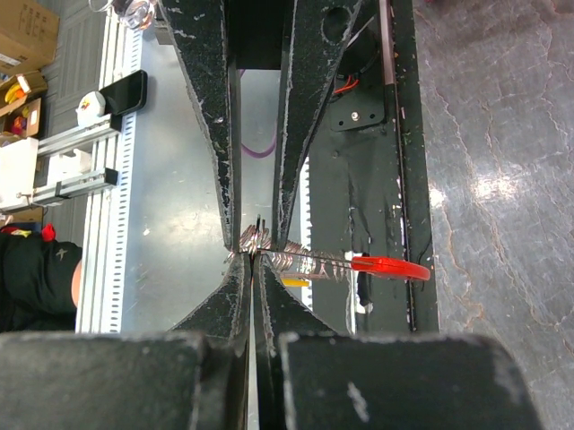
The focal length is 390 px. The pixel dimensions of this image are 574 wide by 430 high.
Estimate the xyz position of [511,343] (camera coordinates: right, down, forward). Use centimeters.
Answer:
(21.4, 12.4, 38.5)

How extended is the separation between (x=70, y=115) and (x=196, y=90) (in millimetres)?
2537

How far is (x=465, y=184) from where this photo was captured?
429 millimetres

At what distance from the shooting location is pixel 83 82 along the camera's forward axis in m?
2.220

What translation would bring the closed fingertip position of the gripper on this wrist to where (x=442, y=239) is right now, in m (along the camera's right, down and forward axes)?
(0.180, 0.009, 0.280)

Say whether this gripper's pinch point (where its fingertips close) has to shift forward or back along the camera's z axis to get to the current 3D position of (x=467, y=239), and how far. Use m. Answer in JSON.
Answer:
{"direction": "forward", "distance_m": 0.270}

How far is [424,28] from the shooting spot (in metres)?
0.481

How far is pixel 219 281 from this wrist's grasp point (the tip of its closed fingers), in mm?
420

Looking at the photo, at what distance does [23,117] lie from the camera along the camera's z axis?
2.393m

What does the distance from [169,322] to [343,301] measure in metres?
0.282

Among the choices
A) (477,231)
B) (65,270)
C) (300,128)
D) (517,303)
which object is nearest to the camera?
(300,128)

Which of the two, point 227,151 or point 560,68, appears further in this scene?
point 560,68

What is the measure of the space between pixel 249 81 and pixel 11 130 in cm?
259.3

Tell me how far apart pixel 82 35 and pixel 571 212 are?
8.995ft

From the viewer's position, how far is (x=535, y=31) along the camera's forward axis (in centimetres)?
42.3

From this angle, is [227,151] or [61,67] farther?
[61,67]

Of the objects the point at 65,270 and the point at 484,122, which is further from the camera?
the point at 65,270

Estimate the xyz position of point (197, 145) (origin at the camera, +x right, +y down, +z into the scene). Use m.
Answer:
(-0.146, -0.113, 0.621)

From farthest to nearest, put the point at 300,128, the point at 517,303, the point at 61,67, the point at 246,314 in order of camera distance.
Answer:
the point at 61,67 > the point at 517,303 > the point at 300,128 > the point at 246,314

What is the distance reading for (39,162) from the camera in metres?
0.830

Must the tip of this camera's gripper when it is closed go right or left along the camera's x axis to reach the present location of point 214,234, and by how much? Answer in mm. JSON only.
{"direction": "left", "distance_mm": 95}

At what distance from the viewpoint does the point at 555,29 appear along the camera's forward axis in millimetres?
415

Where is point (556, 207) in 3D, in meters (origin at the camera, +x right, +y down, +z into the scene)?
(0.257, -0.007, 0.388)

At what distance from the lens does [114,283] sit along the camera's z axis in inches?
25.81

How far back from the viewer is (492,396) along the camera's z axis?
32 mm

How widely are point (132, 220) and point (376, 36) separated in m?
0.483

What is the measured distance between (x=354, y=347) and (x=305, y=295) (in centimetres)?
46.4
